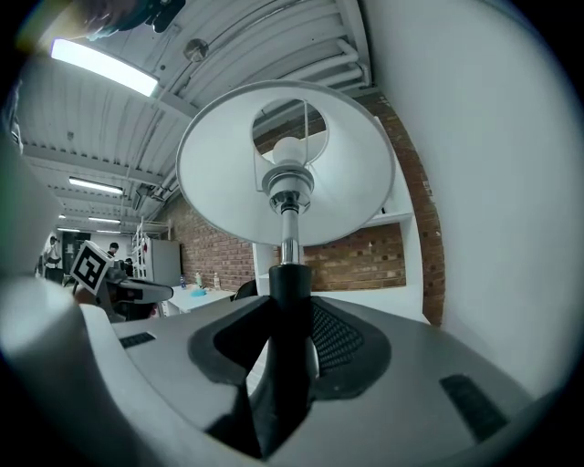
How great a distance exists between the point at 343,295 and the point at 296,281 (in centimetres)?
93.3

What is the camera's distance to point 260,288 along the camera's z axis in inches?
35.84

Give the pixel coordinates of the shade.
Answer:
(229, 174)

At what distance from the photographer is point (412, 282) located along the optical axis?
0.61 m

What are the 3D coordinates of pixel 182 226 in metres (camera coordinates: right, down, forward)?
(-2.065, -0.094, 2.164)

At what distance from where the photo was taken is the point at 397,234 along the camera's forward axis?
2.666ft

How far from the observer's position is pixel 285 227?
134mm

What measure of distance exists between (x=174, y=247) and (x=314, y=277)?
8.027 feet

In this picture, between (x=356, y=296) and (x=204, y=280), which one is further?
(x=204, y=280)

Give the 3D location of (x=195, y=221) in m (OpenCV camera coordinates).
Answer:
(-1.536, -0.166, 1.915)

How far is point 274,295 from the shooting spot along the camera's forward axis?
0.11 metres

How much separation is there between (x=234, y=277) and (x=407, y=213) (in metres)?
1.62

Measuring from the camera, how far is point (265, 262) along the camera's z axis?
1.01 meters

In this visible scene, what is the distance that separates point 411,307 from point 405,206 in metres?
0.56

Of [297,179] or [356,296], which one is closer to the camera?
[297,179]

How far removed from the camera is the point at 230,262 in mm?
1479

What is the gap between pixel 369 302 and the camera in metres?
0.78
